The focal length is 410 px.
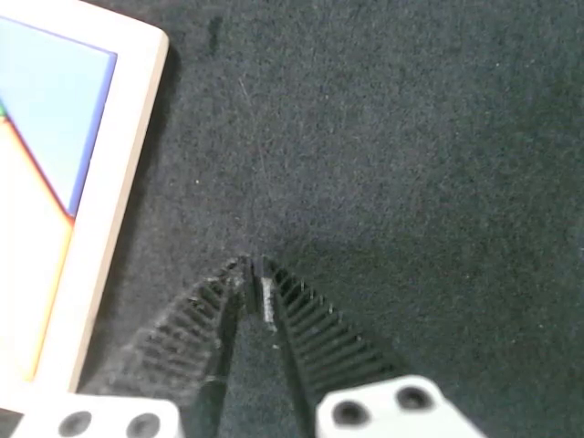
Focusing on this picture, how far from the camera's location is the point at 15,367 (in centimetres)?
13.4

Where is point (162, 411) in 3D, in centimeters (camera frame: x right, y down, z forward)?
(-2.2, 3.5, 7.4)

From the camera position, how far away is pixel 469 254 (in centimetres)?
14.2

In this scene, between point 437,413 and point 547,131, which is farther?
point 547,131

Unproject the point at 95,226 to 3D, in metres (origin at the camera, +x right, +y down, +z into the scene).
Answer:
(-0.060, 0.004, 0.131)

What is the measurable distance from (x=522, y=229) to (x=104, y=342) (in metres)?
0.145

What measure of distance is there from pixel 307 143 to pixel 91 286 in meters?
0.083

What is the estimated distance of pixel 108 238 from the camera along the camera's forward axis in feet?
0.433

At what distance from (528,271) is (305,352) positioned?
0.095 meters

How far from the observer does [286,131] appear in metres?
0.134

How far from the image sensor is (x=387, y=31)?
13.3 centimetres

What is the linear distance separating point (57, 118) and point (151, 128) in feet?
0.090

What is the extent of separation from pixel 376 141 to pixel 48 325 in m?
0.121

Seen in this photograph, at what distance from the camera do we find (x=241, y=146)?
133 millimetres

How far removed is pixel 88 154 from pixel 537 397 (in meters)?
0.174

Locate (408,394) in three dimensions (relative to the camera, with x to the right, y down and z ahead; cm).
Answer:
(2.3, 3.5, 7.9)

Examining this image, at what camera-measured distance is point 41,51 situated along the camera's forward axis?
0.124 m

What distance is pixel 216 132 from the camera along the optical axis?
13.2 cm

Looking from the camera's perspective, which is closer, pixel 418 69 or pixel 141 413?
pixel 141 413

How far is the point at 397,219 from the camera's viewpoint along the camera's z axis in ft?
0.456
